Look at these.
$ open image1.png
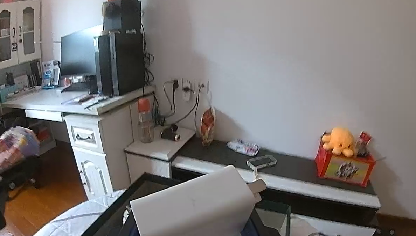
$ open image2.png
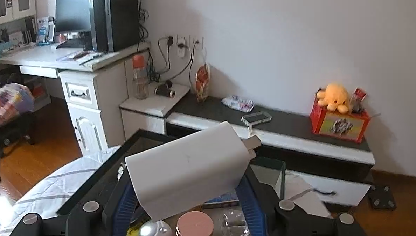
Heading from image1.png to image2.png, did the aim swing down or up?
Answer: down
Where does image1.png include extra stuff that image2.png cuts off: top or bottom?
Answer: top
